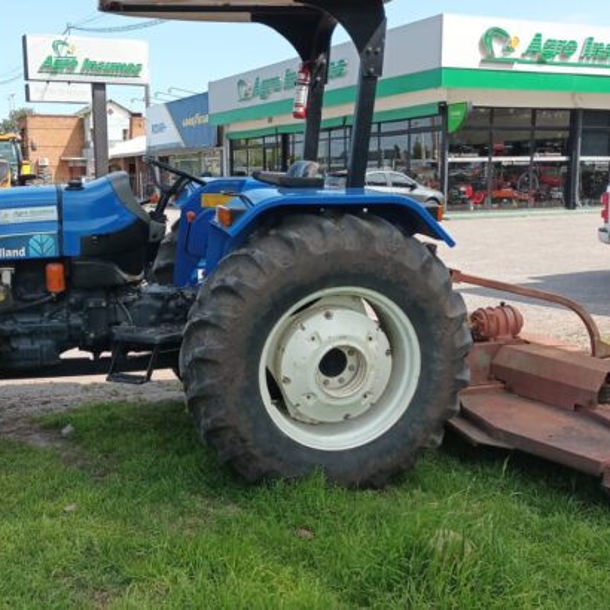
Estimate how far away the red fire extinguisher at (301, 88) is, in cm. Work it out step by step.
Edge pixels: (305, 63), (298, 119)
Actual size ≈ 30.4 cm
Size in pixels = √((305 − 298)² + (119 − 63)²) = 56 px
Focal length ≈ 800 px
Depth = focal length × actual size ÷ size in pixels = 800 × 30.4 ÷ 56 = 434.3 cm
